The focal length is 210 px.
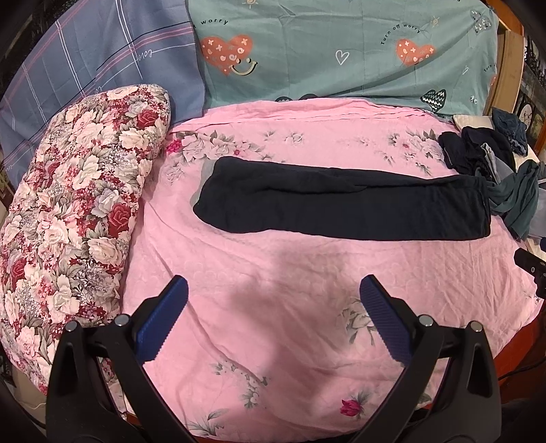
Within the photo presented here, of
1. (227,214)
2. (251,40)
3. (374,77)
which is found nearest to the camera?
(227,214)

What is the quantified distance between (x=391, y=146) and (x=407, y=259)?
1.084 ft

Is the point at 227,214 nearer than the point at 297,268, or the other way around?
the point at 297,268

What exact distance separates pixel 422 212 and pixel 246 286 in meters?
0.365

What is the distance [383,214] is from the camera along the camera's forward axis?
0.354 meters

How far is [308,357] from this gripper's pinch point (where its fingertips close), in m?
0.194

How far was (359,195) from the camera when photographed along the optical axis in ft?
1.230

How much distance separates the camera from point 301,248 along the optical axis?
1.124 feet

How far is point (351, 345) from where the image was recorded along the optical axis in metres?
0.237

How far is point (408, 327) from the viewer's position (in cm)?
6.1

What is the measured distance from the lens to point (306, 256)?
1.092 feet

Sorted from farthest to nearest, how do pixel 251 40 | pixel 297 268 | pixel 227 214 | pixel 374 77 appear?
pixel 374 77 > pixel 251 40 > pixel 227 214 > pixel 297 268

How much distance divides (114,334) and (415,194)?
488 mm

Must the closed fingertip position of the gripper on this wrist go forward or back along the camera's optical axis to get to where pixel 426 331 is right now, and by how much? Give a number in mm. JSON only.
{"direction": "back", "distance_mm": 75}

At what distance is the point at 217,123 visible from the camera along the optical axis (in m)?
0.557

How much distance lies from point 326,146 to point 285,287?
353 millimetres

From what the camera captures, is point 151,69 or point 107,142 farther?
point 151,69

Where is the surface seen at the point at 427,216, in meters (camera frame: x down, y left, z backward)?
(-0.002, -0.313, -0.343)

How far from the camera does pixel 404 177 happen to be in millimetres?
377

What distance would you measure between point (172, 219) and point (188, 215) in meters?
0.038

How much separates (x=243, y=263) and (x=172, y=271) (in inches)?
5.04

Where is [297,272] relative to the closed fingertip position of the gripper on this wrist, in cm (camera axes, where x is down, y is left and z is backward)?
(5.2, -3.8, -18.7)

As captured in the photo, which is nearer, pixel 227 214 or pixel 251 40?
pixel 227 214

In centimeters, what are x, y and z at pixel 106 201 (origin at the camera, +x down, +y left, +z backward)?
(-3.0, 31.9, -31.0)

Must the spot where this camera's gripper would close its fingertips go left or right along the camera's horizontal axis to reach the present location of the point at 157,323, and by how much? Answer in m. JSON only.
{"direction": "left", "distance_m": 0.051}

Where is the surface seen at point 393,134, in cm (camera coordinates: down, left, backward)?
(-24.2, -35.6, -50.9)

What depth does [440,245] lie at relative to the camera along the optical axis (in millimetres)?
312
